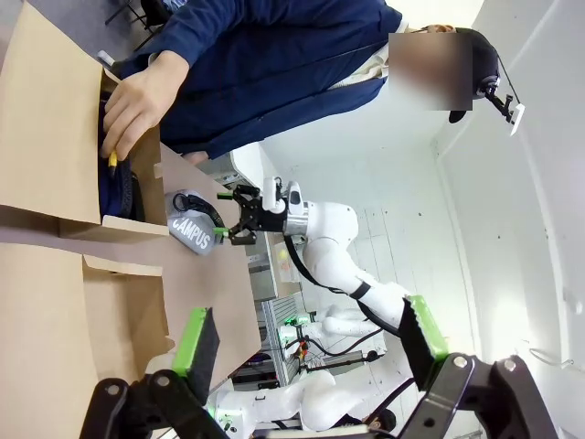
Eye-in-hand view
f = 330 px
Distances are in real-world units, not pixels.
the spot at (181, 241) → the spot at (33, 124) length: 0.50 m
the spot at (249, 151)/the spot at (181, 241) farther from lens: The spot at (249, 151)
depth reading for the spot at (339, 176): 3.73 m
